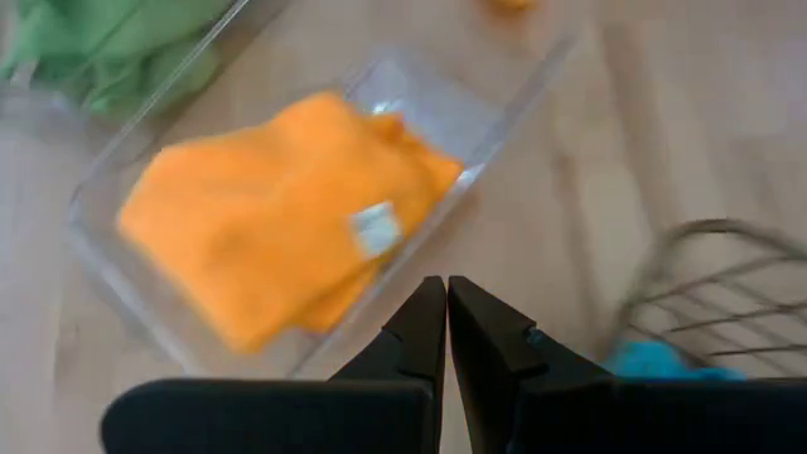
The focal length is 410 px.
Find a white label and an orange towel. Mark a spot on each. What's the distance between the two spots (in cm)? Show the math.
White label: at (373, 222), depth ≈ 22.5 cm
Orange towel: at (256, 199), depth ≈ 20.8 cm
Gap in the image plane ≈ 5.9 cm
Depth gap = 22.5 − 20.8 = 1.7 cm
Distance = √(gap in the image plane² + depth gap²) = √(5.9² + 1.7²) = 6.1 cm
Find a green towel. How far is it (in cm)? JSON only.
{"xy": [105, 46], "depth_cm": 28.9}
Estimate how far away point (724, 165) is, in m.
0.270
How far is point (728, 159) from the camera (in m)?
0.270
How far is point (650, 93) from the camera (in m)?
0.284
